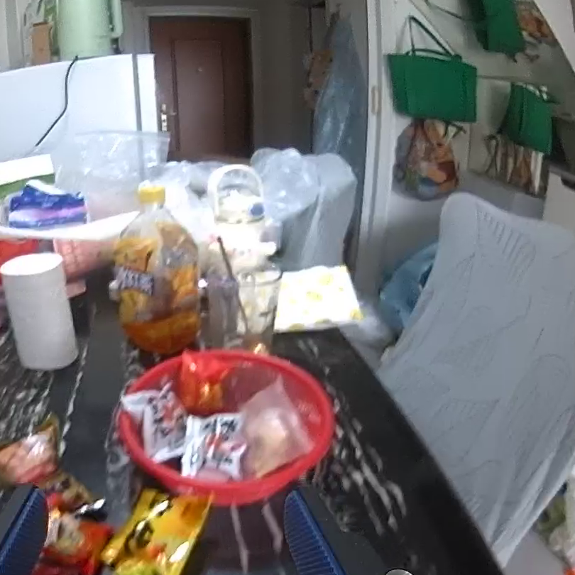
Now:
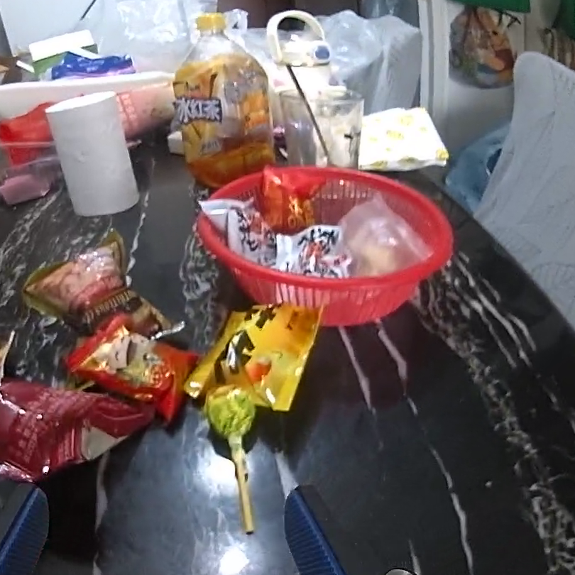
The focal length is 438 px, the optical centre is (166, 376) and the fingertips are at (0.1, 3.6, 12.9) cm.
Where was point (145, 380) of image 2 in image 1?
[71, 551]
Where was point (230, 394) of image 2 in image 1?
[134, 567]
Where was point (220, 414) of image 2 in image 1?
out of view
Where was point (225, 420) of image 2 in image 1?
out of view
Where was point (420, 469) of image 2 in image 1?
out of view
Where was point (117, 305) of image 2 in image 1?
[51, 486]
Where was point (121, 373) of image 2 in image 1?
[52, 546]
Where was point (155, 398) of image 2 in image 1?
[78, 564]
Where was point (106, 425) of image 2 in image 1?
out of view
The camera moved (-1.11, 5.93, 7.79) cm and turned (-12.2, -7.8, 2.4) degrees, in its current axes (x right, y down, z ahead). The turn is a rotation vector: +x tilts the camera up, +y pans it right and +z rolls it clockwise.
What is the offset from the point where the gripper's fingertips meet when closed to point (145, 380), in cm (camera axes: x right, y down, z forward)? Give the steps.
In image 1: (71, 551)
Lens distortion: too large to triangulate
Depth by eye ≈ 23.4 cm
Right of the camera = (x - centre x) * depth / focal length = (145 - 166) * 23.4 / 438 = -1.1 cm
Down from the camera = (y - centre y) * depth / focal length = (380 - 376) * 23.4 / 438 = 0.2 cm
Offset = (right, down, depth) - fingertips = (-1.1, 0.2, 23.4) - (0.1, 3.6, 12.9) = (-1.2, -3.4, 10.5) cm
Would the fingertips close on that exact spot? no
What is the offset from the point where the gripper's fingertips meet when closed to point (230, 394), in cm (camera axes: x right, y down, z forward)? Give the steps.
In image 1: (134, 567)
Lens distortion: too large to triangulate
Depth by eye ≈ 22.1 cm
Right of the camera = (x - centre x) * depth / focal length = (230 - 166) * 22.1 / 438 = 3.2 cm
Down from the camera = (y - centre y) * depth / focal length = (394 - 376) * 22.1 / 438 = 0.9 cm
Offset = (right, down, depth) - fingertips = (3.2, 0.9, 22.1) - (0.1, 3.6, 12.9) = (3.1, -2.7, 9.2) cm
Would the fingertips close on that exact spot? no
